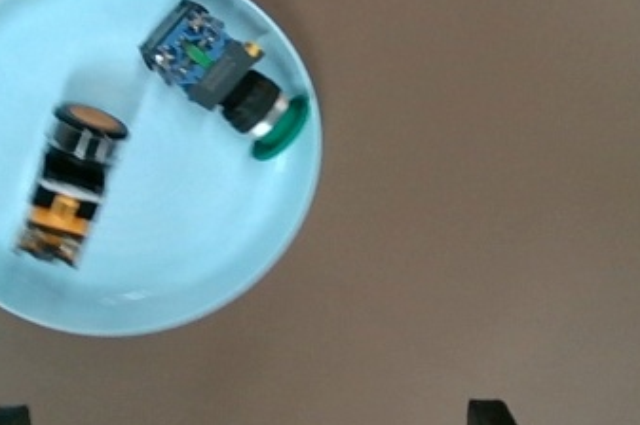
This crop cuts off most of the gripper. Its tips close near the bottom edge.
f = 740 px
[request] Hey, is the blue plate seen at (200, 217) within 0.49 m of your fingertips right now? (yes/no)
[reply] Yes.
